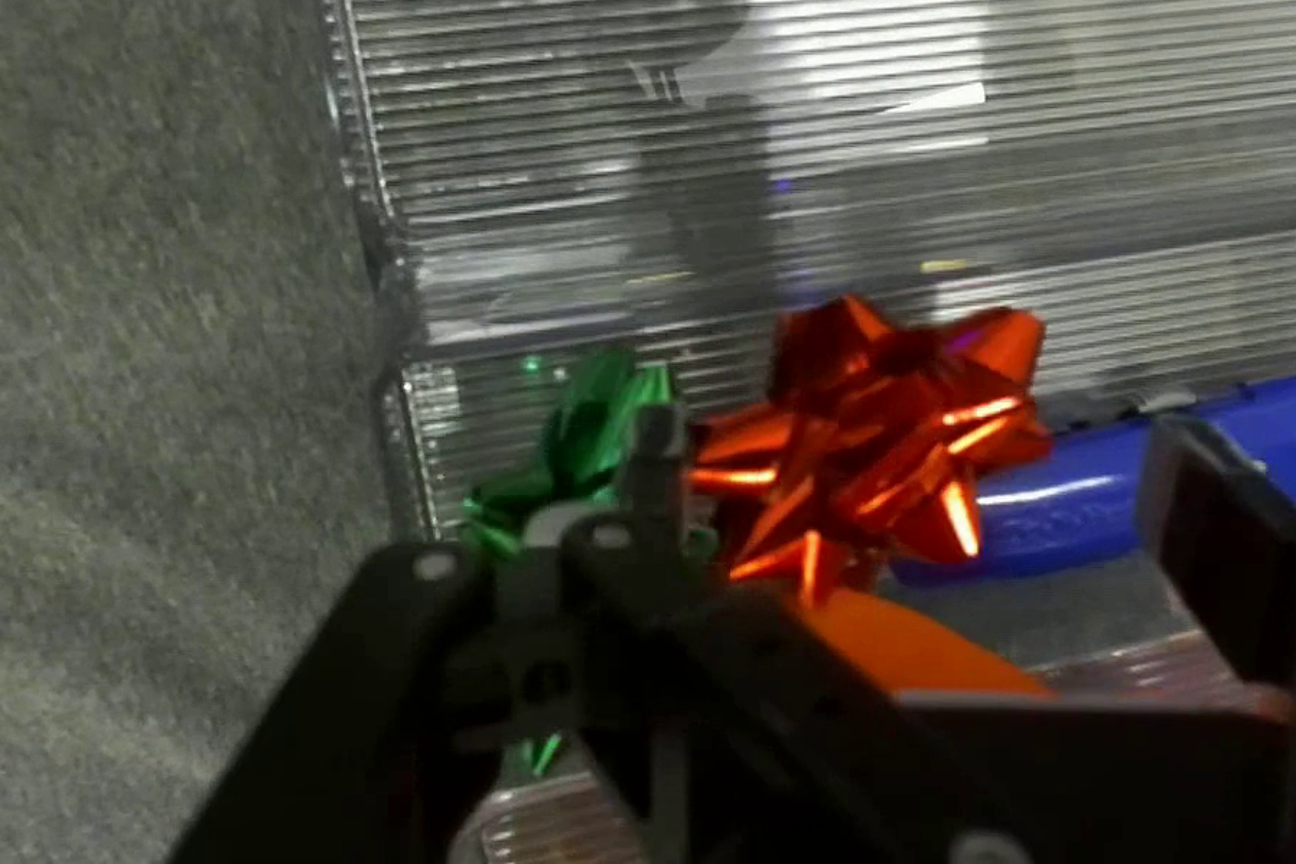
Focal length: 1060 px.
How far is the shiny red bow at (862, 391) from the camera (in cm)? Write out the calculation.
Real size ≈ 4.1 cm
Endpoints: (836, 300), (910, 558)
Size in pixels = √((910 - 836)² + (558 - 300)²) = 268 px
Depth = focal length × real size / size in pixels = 1060 × 4.1 / 268 = 16.2 cm
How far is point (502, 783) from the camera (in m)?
0.165
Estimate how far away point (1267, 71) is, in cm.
23.8
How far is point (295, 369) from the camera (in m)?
0.209
